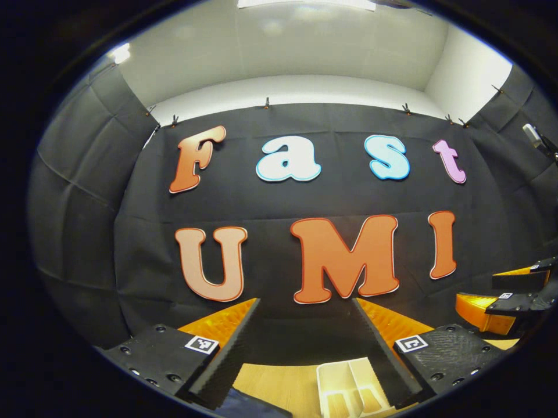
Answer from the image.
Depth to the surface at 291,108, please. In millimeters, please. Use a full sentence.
The depth of the surface at 291,108 is 773 mm.
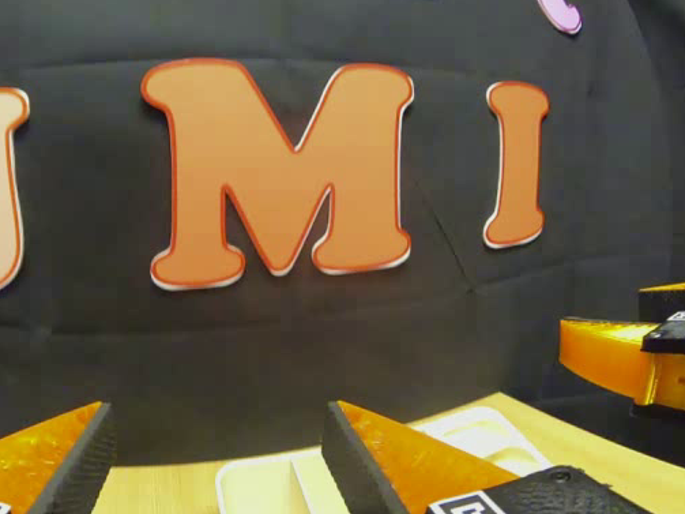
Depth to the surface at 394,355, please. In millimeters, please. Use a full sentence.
The depth of the surface at 394,355 is 716 mm.
